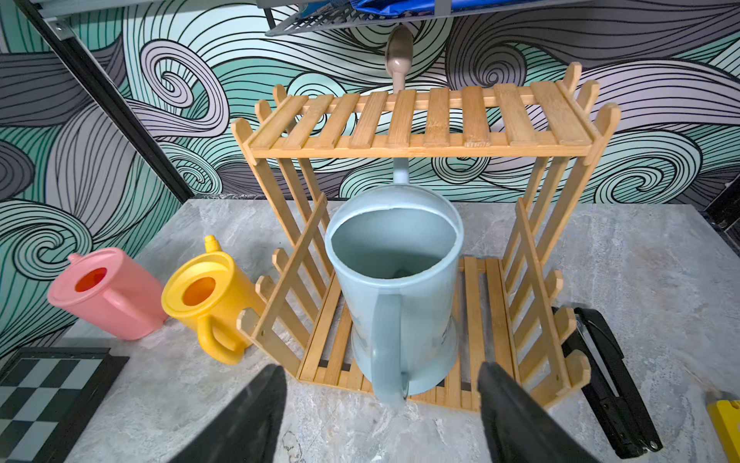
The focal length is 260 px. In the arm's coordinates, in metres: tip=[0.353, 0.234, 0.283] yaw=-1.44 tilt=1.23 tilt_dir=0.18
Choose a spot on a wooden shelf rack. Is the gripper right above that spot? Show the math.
Wooden shelf rack: at (438, 124)
Going straight down, the gripper lands at: (406, 457)
Error right in the image ~ 0.050 m
Error up in the image ~ 0.185 m
Image right, in the arm's axes = (cos(yaw), sin(yaw)) = (cos(-1.44), sin(-1.44)) = (0.130, -0.991)
Image up, in the arm's axes = (-sin(yaw), cos(yaw)) = (0.991, 0.130)
Move = error right * image right + error up * image up = 0.050 * (0.130, -0.991) + 0.185 * (0.991, 0.130) = (0.190, -0.026) m
Goal = tip + move = (0.353, 0.234) + (0.190, -0.026) = (0.543, 0.208) m
Distance to move = sqrt(0.190**2 + (-0.026)**2) = 0.192 m
Lined up (within 0.02 m)? 0.192 >= 0.02, so no
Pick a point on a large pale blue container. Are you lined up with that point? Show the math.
Large pale blue container: at (396, 281)
Going straight down, the gripper lands at: (406, 457)
Error right in the image ~ 0.006 m (as if seen from straight overhead; perspective puts the point's pixel left of the landing spot)
Error up in the image ~ 0.079 m
Image right, in the arm's axes = (cos(yaw), sin(yaw)) = (cos(-1.44), sin(-1.44)) = (0.130, -0.991)
Image up, in the arm's axes = (-sin(yaw), cos(yaw)) = (0.991, 0.130)
Move = error right * image right + error up * image up = 0.006 * (0.130, -0.991) + 0.079 * (0.991, 0.130) = (0.079, 0.004) m
Goal = tip + move = (0.353, 0.234) + (0.079, 0.004) = (0.432, 0.238) m
Distance to move = sqrt(0.079**2 + 0.004**2) = 0.079 m
Lined up (within 0.02 m)? 0.079 >= 0.02, so no
